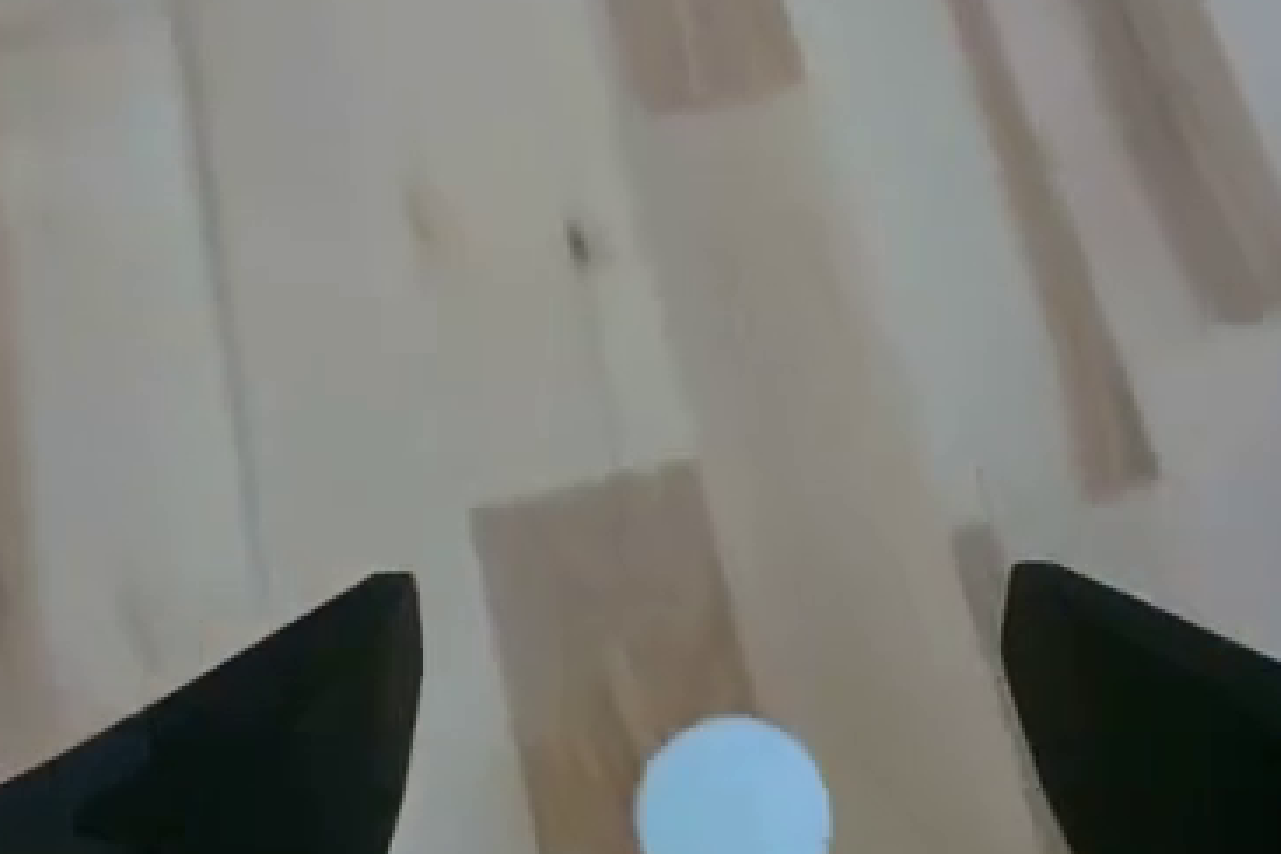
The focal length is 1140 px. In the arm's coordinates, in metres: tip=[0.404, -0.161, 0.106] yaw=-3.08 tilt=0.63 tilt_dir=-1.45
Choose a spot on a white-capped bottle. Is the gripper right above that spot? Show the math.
White-capped bottle: at (733, 817)
Going straight down, the gripper lands at: (682, 682)
Gap right in the image ≈ 0.006 m
Gap up in the image ≈ -0.021 m
Image right, in the arm's axes = (cos(yaw), sin(yaw)) = (cos(-3.08), sin(-3.08)) = (-0.998, -0.062)
Image up, in the arm's axes = (-sin(yaw), cos(yaw)) = (0.062, -0.998)
Move = gap right × image right + gap up × image up = 0.006 × (-0.998, -0.062) + (-0.021) × (0.062, -0.998) = (-0.007, 0.021) m
New position = tip + move = (0.404, -0.161) + (-0.007, 0.021) = (0.397, -0.140) m
Distance to move = √((-0.007)² + 0.021²) = 0.022 m
Lined up (within 0.02 m)? 0.022 ≥ 0.02, so no
